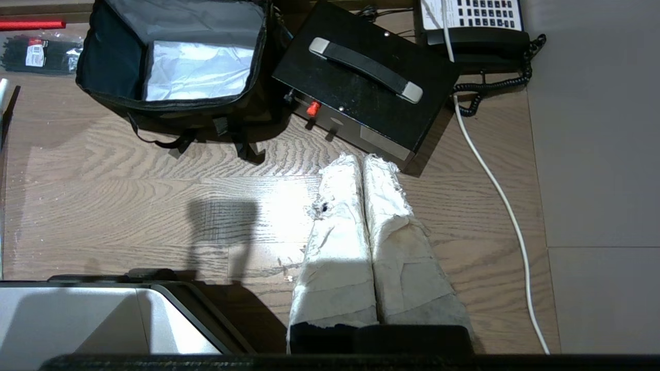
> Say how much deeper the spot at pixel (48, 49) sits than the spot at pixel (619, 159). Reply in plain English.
Just about 279 mm.
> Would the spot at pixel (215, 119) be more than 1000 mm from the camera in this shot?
No.
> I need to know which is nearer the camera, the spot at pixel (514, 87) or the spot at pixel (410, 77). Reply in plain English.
The spot at pixel (410, 77) is the nearer one.
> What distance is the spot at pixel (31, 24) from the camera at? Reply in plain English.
740 mm, roughly.
